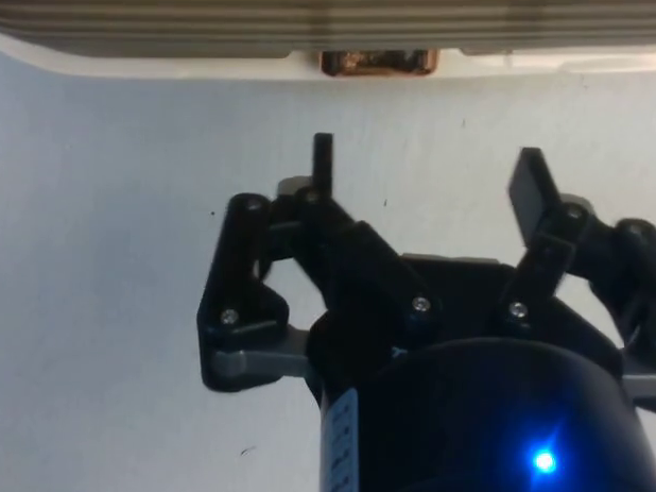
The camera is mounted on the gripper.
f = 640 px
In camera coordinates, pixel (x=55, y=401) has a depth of 20.0 inches.
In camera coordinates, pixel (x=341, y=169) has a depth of 16.5 inches.
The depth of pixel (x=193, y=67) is 15.2 inches.
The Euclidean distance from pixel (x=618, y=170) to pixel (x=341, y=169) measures 7.1 inches.
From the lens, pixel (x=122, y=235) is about 17.3 inches away.
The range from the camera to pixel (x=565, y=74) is 15.5 inches.
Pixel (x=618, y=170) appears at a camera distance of 16.6 inches.
